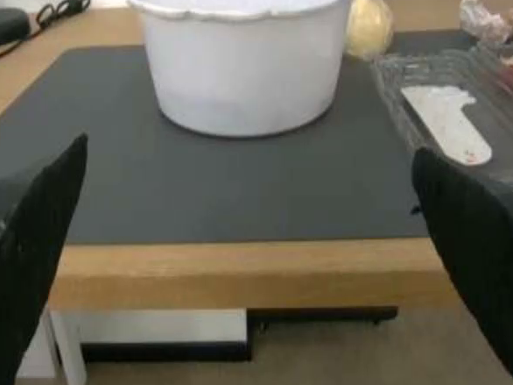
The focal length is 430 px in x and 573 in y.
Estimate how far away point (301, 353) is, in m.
1.22
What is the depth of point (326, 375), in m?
1.16
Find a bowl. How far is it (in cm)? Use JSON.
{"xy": [247, 46], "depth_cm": 33.7}
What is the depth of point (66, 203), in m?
0.11
